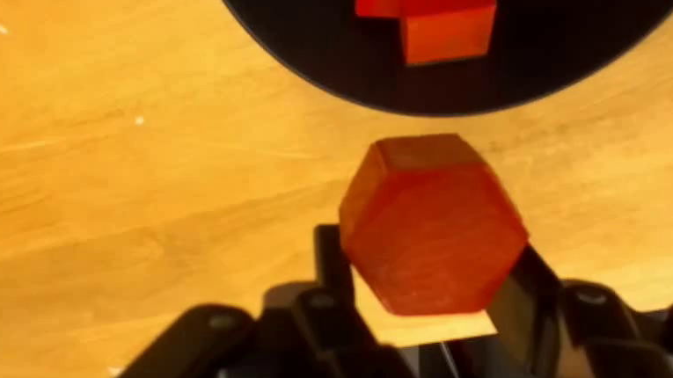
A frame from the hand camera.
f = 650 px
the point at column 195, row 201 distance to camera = 37.4 centimeters
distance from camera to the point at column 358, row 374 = 9.3 centimeters
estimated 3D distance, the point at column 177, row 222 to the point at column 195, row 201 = 2.2 centimeters
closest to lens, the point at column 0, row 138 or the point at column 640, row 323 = the point at column 640, row 323
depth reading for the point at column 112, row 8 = 30.7 centimeters
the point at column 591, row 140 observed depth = 32.2 centimeters
